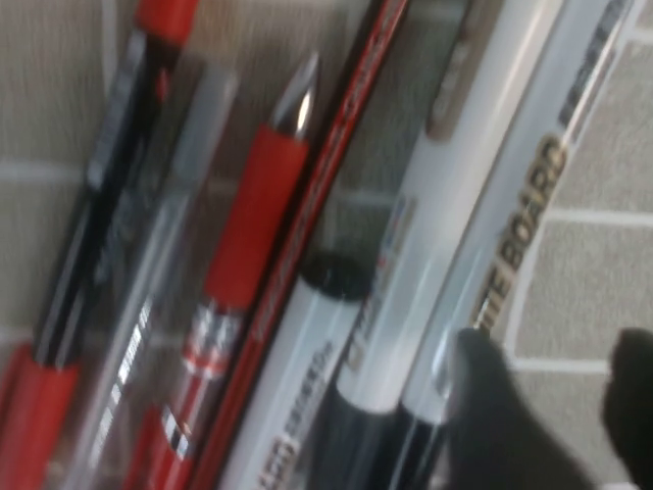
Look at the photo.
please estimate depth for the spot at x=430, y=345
I'd say 5.3 in.
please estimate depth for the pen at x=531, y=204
I'd say 4.9 in.
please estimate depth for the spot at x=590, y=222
I'd say 6.2 in.
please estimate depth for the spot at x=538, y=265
I'd say 6.3 in.
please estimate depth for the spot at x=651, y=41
I'd say 5.5 in.
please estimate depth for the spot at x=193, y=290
I'd say 6.0 in.
